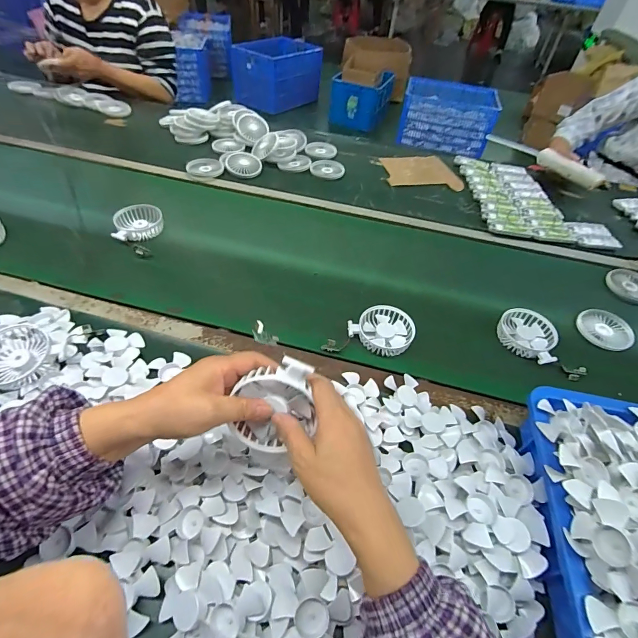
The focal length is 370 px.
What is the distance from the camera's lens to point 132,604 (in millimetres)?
353

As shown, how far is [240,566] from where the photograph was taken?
0.372 m

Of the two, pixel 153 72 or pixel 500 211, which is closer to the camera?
pixel 500 211

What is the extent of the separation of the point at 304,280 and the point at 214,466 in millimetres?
385

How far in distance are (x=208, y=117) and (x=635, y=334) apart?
1.158 m

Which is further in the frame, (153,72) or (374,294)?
(153,72)

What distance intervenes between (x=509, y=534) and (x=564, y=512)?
59 millimetres

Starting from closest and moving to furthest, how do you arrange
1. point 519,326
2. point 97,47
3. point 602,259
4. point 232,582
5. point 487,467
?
point 232,582 → point 487,467 → point 519,326 → point 602,259 → point 97,47

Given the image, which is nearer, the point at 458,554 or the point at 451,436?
the point at 458,554

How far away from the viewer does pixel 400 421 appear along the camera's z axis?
49.3cm

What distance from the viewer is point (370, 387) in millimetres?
531

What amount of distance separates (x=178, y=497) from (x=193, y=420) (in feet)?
0.523

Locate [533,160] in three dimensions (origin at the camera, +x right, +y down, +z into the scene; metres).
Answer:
(0.605, -0.449, 1.038)

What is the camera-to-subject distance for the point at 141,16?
4.074 feet

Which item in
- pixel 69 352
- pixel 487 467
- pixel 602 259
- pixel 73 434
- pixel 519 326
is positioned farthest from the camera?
pixel 602 259

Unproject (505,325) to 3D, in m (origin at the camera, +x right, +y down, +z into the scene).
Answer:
(0.325, 0.012, 0.642)

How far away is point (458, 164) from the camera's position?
1.095 meters

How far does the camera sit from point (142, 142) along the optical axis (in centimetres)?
111.0

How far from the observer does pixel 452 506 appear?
39.4 centimetres

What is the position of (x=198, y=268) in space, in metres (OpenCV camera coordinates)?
(-0.233, -0.098, 0.712)

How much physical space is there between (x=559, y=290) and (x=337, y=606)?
68.3cm

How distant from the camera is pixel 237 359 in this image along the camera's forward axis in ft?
1.129

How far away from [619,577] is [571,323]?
44.6 cm
